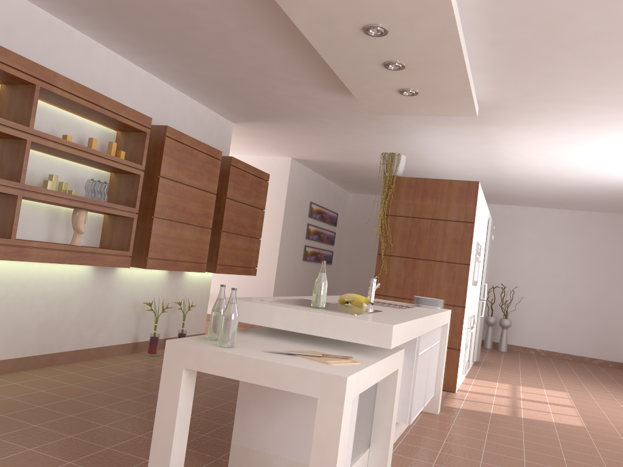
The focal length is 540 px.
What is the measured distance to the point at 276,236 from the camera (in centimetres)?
771

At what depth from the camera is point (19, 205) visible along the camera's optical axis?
3.24 meters

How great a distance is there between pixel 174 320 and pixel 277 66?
2774 mm

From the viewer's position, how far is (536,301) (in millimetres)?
9172

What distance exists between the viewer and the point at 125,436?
2.79 metres

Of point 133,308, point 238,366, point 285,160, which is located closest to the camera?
point 238,366

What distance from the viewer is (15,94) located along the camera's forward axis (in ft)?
10.9

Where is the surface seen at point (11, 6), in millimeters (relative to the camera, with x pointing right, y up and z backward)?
(-1926, 1457, -3469)

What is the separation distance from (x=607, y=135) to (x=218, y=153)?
141 inches

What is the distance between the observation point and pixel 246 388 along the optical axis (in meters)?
2.46

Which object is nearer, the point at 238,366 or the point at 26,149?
the point at 238,366

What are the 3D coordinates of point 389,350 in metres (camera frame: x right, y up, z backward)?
(0.37, -0.56, -2.60)

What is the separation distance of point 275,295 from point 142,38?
4.48 meters

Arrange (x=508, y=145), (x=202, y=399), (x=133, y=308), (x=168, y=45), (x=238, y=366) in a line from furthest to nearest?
(x=508, y=145) → (x=133, y=308) → (x=168, y=45) → (x=202, y=399) → (x=238, y=366)

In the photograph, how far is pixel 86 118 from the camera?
4.05 m

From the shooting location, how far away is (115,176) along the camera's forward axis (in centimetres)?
431

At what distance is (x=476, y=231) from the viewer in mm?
5354

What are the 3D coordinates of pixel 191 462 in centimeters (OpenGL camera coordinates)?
(-57, -109, -257)

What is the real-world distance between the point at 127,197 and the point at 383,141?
304 centimetres

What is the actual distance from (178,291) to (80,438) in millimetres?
2846

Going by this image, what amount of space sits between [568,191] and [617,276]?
2214 millimetres

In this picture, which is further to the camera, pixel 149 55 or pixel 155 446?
pixel 149 55

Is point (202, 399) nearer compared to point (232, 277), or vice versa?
point (202, 399)
